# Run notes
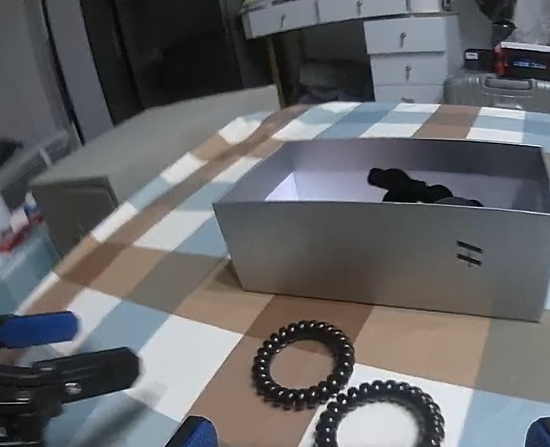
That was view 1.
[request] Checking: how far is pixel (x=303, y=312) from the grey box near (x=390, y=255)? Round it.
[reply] 6 centimetres
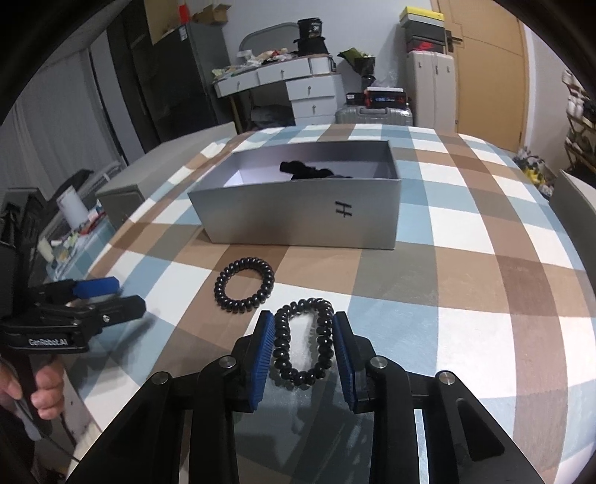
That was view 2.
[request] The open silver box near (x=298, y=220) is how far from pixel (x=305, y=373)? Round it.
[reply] 11 centimetres
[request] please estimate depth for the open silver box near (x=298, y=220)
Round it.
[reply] 18 centimetres
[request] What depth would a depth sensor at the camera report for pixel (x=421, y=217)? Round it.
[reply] 20 centimetres
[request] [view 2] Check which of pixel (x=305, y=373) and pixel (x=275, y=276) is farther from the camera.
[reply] pixel (x=275, y=276)
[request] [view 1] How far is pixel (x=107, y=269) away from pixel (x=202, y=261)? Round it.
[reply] 11 centimetres
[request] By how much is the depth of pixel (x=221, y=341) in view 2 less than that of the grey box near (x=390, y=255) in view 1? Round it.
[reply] 4 centimetres
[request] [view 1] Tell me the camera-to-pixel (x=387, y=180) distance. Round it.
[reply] 21 centimetres
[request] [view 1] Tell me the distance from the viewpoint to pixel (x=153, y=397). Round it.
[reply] 20 centimetres
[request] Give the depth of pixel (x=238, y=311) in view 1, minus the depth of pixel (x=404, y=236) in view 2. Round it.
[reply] 5 centimetres
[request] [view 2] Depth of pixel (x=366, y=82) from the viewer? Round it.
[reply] 133 centimetres
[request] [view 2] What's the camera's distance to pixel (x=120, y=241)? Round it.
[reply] 29 centimetres
